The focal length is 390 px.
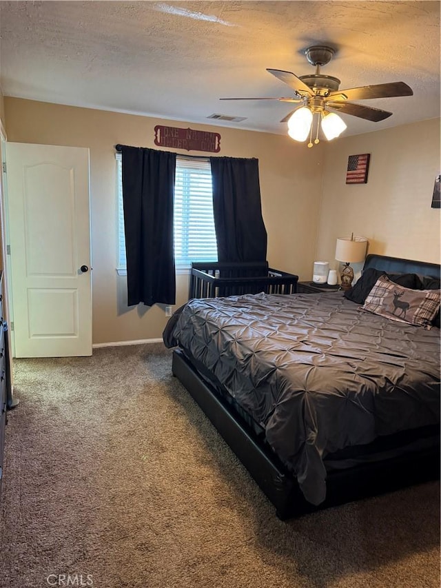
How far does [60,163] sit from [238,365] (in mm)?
2641

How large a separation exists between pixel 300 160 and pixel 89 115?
2.52m

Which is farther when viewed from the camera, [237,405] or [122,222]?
[122,222]

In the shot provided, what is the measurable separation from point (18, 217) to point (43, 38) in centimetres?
179

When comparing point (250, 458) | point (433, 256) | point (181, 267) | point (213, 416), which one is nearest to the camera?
point (250, 458)

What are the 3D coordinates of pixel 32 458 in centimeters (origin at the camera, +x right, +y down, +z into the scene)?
(-116, 101, 242)

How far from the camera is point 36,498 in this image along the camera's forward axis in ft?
6.87

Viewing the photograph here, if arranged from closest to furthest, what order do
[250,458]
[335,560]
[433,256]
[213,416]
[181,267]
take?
[335,560] → [250,458] → [213,416] → [433,256] → [181,267]

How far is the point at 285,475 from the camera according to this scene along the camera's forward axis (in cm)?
196

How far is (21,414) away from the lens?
2893 mm

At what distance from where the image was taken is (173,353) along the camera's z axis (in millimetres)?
3607

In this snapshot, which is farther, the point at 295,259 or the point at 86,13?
the point at 295,259

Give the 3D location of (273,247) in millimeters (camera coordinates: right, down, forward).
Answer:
(673, -590, 5031)

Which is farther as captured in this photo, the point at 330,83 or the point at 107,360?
the point at 107,360

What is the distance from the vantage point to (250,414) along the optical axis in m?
2.29

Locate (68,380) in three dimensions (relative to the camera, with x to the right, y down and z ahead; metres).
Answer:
(-1.35, 0.77, 3.49)

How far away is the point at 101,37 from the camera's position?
2238mm

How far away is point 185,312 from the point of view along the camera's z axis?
3.38m

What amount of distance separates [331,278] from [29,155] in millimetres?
3446

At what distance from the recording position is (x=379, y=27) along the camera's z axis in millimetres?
2006

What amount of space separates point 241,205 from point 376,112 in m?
2.25

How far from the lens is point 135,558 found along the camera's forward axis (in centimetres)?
177

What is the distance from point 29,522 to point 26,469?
17.5 inches
